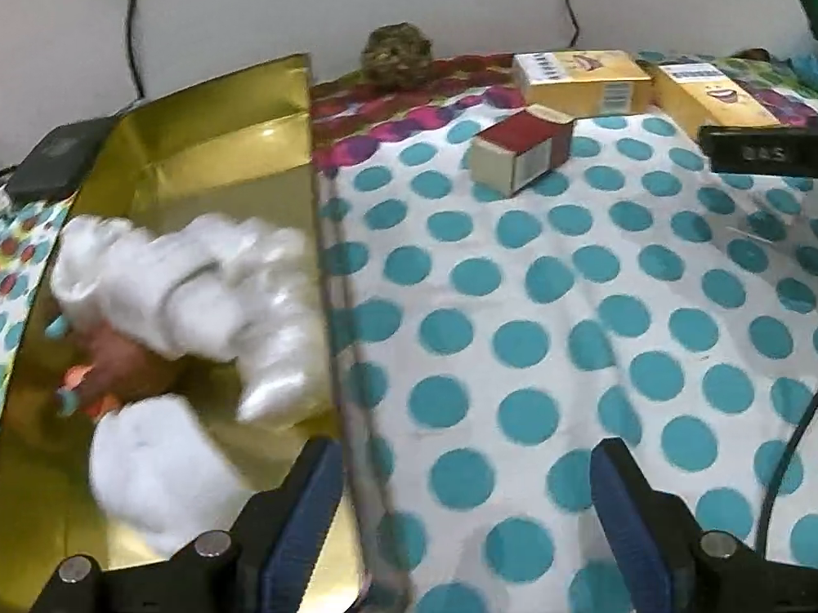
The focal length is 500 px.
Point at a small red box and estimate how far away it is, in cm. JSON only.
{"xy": [511, 153], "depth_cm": 24.1}
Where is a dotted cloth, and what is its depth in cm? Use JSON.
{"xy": [666, 304], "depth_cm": 21.9}
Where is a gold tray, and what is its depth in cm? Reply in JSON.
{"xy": [225, 145], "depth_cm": 32.1}
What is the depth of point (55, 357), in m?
0.182
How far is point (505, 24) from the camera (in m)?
0.373
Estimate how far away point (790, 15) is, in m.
0.354
